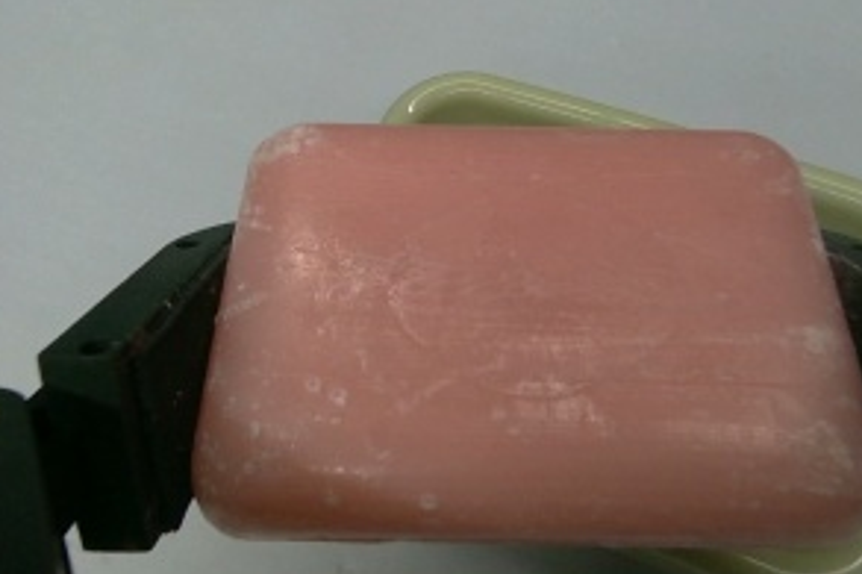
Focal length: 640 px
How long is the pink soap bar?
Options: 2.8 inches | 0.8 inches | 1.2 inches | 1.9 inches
2.8 inches
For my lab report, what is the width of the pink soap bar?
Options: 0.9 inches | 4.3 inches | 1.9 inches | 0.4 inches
1.9 inches
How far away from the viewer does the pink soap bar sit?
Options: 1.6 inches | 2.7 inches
2.7 inches
